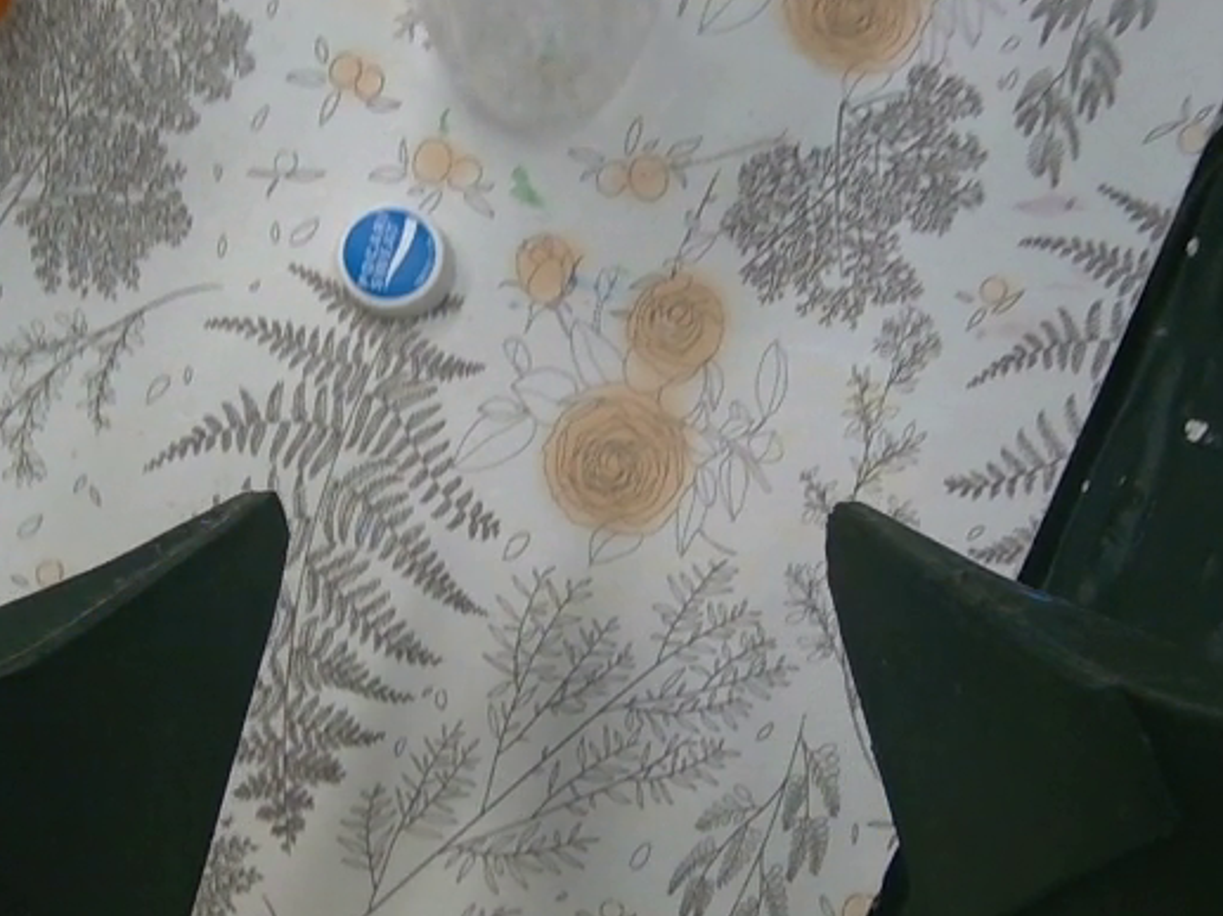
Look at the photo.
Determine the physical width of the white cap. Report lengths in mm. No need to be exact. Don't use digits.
twenty-nine millimetres

